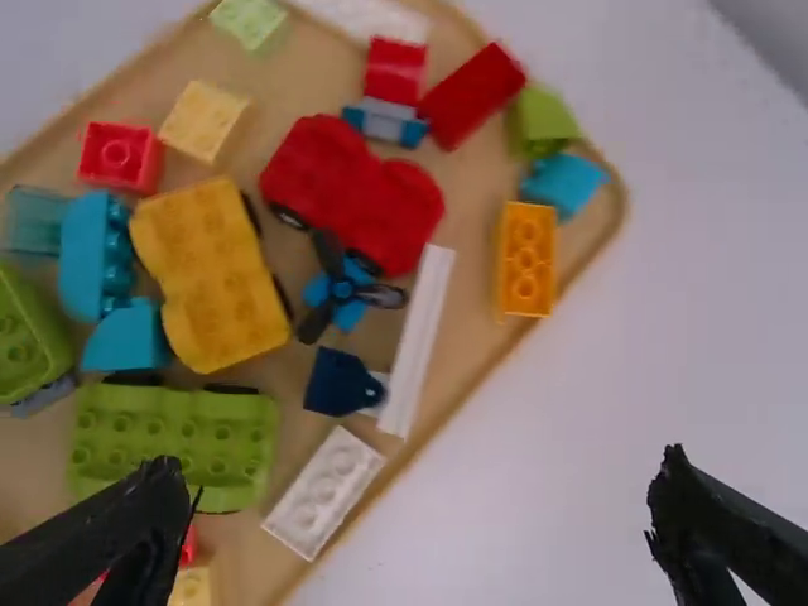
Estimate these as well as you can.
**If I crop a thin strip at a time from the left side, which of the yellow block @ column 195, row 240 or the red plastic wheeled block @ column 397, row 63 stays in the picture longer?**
The red plastic wheeled block

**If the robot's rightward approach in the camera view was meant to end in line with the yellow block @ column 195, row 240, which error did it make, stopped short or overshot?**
Overshot

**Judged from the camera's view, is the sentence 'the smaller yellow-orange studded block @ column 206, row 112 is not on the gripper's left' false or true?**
False

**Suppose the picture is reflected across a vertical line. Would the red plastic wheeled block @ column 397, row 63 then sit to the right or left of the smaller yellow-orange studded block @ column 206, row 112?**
Left

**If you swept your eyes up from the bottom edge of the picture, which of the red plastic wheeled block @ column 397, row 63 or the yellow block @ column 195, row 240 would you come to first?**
The yellow block

